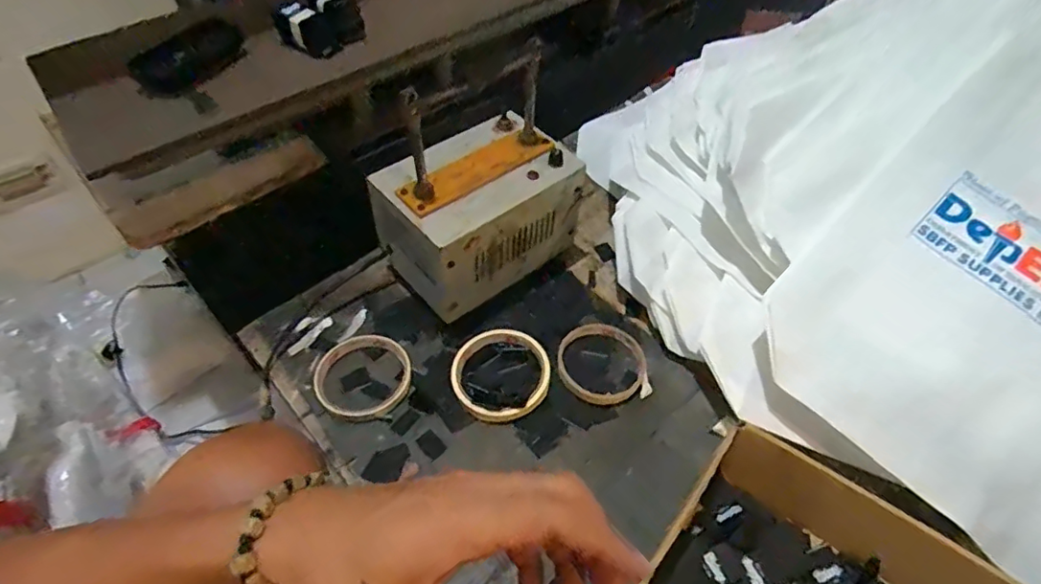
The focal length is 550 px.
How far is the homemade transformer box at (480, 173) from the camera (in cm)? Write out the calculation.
Edge pixels: (406, 88), (489, 300)
Actual span ≈ 22.6 cm
Span in the image = √((489 - 406)² + (300 - 88)²) = 228 px
Distance = focal length · actual span / span in the image = 550 · 22.6 / 228 = 54.5 cm
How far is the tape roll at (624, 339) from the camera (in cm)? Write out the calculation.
Edge pixels: (556, 366), (647, 366)
Actual span ≈ 8.6 cm
Span in the image = 647 - 556 = 91 px
Distance = focal length · actual span / span in the image = 550 · 8.6 / 91 = 52.0 cm
